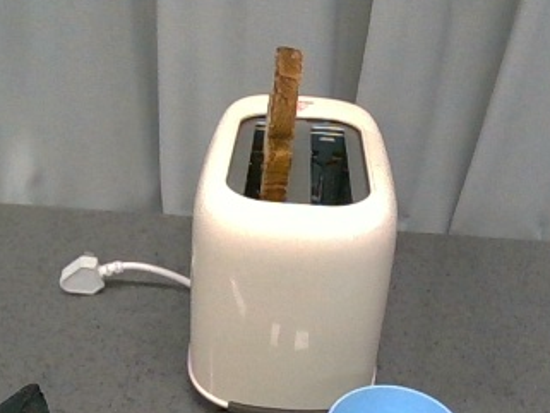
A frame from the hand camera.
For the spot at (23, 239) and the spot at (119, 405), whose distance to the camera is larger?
the spot at (23, 239)
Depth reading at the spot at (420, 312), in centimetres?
roughly 60.4 centimeters
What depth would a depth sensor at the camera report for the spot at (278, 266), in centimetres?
roughly 40.7 centimeters
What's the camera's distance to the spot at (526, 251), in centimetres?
roughly 71.4 centimeters
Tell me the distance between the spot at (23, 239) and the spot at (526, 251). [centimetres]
roughly 51.5 centimeters
